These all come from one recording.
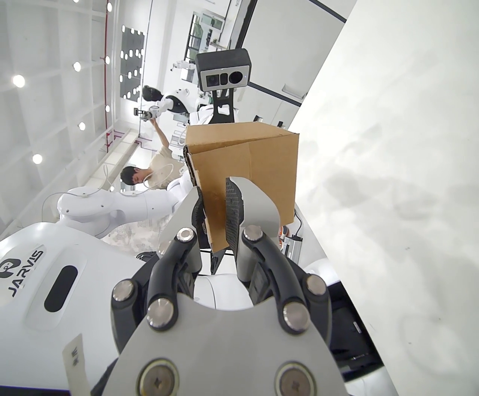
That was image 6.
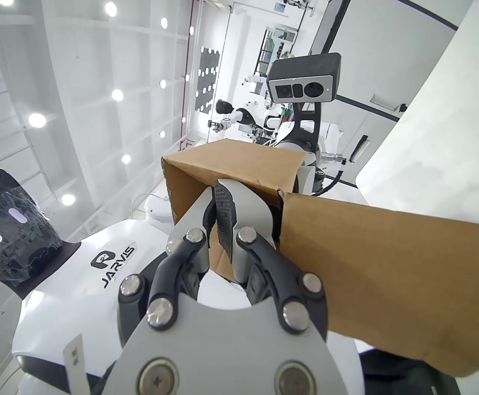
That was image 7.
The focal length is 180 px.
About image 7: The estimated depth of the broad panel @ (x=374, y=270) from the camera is 8.2 cm.
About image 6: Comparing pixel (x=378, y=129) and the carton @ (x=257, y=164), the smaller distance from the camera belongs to the carton @ (x=257, y=164).
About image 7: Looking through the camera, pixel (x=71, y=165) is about 351.9 cm away.
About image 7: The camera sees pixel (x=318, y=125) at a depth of 23.6 cm.
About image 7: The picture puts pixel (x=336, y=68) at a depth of 15.2 cm.
